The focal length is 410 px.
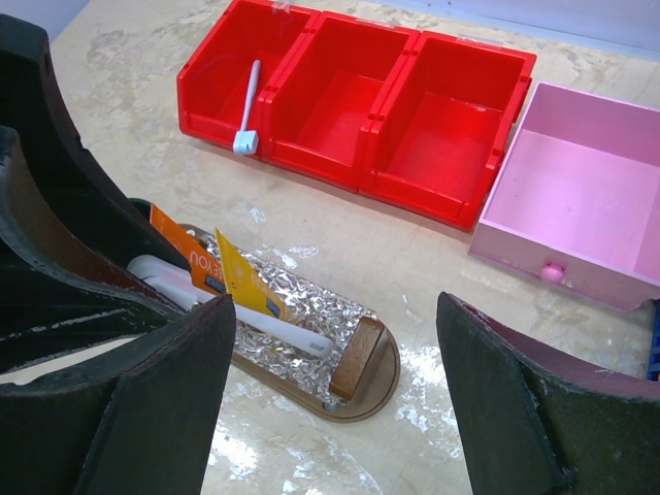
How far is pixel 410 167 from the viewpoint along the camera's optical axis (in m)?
0.456

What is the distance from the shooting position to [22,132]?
0.128m

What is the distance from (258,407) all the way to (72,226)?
27.7 cm

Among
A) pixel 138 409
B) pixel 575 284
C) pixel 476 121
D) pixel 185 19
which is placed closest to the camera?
pixel 138 409

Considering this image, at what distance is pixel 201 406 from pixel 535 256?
32.3cm

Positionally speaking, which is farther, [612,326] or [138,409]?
[612,326]

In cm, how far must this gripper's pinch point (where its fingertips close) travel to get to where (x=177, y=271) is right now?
8.7

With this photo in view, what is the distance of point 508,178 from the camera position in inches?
16.96

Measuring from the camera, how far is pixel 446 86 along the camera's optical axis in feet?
1.545

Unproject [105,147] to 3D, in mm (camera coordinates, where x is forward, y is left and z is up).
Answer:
(543, 314, 143)

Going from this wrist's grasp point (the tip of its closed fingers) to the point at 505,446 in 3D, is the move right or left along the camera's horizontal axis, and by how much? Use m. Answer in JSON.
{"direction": "right", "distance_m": 0.038}

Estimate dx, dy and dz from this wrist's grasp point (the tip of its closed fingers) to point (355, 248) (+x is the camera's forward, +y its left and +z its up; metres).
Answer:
(0.283, -0.020, 0.024)

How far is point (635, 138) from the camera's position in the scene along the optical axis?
1.295 feet

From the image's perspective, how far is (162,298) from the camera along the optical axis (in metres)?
0.172

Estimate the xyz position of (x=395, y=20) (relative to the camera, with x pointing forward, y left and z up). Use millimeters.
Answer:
(552, -79, 320)

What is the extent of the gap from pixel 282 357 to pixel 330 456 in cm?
12.2

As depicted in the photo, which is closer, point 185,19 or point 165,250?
point 165,250

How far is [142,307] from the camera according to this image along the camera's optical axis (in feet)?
0.547

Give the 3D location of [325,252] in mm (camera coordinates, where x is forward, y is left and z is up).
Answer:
(436, 14, 2)

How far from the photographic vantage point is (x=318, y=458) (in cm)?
36.2

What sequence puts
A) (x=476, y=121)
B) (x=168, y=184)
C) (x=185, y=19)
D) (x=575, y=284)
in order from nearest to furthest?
(x=575, y=284) → (x=476, y=121) → (x=168, y=184) → (x=185, y=19)

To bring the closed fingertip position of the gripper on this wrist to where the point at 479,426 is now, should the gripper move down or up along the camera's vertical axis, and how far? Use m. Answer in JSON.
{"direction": "down", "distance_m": 0.026}

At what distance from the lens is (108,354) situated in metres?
0.091

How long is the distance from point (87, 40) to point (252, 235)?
0.473m

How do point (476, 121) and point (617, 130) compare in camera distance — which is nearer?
point (617, 130)

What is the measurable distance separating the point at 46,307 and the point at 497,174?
34.7cm

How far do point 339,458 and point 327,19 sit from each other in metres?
0.459
